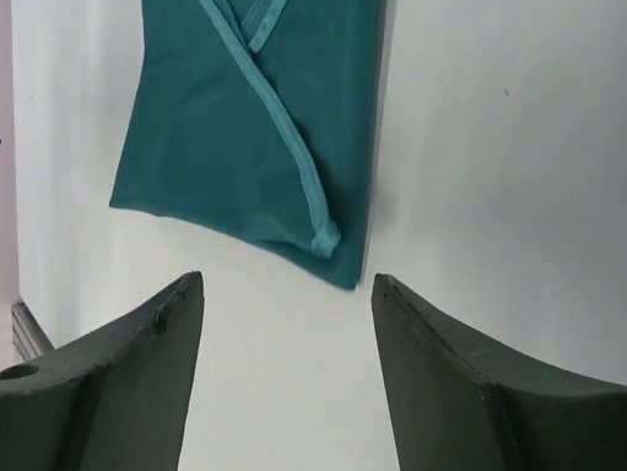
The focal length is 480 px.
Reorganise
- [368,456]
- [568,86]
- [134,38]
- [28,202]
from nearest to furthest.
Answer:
[568,86] → [368,456] → [134,38] → [28,202]

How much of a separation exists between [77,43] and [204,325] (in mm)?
345

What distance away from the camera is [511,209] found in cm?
18.2

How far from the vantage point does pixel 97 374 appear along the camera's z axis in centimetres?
7.2

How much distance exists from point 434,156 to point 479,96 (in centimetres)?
2.9

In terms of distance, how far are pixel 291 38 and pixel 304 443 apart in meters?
0.224

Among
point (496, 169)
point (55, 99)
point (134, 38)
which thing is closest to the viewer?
point (496, 169)

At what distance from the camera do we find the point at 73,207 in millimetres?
547

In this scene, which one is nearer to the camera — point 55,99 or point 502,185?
point 502,185

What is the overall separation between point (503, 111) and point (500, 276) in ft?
0.205

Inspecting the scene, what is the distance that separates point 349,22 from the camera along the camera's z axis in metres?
0.212

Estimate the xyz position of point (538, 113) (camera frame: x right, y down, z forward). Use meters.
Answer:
(0.079, -0.043, 0.172)

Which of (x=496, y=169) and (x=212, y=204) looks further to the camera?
(x=212, y=204)

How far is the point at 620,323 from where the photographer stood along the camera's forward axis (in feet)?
0.529

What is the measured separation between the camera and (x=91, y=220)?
1.656ft

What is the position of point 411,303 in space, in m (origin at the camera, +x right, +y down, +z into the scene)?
(0.023, 0.016, 0.116)

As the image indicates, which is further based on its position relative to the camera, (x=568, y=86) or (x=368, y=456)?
(x=368, y=456)

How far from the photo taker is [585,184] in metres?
0.164

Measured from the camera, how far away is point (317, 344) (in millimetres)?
265

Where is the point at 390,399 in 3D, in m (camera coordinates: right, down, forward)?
(0.020, 0.043, 0.129)

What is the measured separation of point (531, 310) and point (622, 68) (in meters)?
0.087

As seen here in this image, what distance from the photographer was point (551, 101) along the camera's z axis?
16.8 cm

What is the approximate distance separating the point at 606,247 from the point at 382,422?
13.2 centimetres
